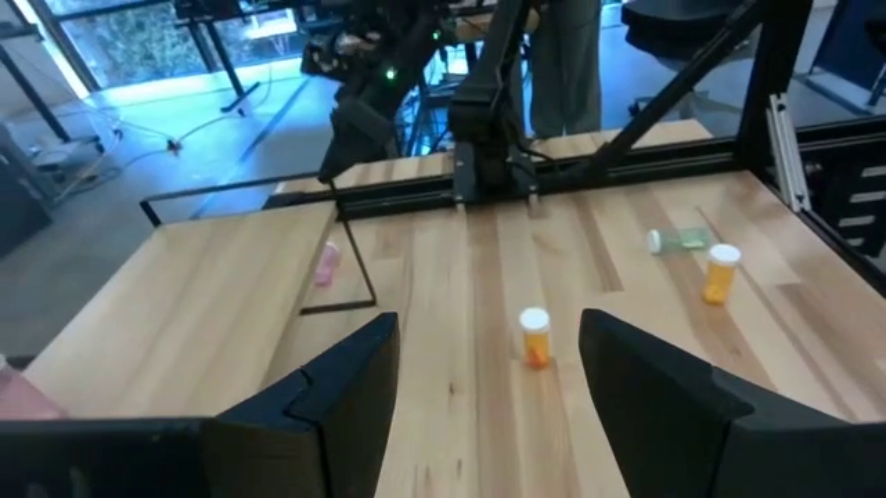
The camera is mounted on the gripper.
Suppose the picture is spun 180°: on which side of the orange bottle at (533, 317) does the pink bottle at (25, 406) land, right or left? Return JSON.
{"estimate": "right"}
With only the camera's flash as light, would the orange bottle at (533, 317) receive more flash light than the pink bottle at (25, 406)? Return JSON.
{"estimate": "no"}
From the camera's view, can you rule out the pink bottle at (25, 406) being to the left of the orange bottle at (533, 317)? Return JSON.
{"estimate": "no"}
